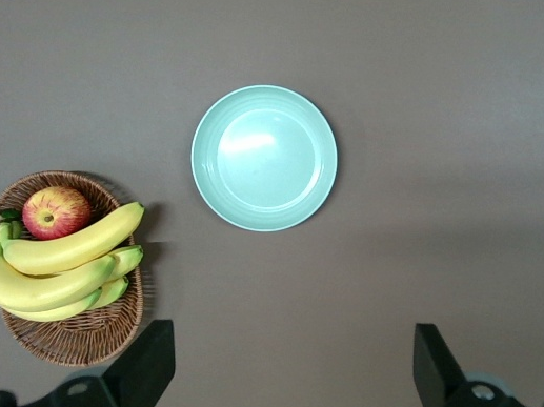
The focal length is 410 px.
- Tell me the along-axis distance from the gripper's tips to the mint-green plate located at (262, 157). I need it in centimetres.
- I'd say 41.5 centimetres.
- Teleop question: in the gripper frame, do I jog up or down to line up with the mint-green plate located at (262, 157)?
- The gripper should go up.
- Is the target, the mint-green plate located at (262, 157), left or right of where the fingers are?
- For the mint-green plate located at (262, 157), it's left.
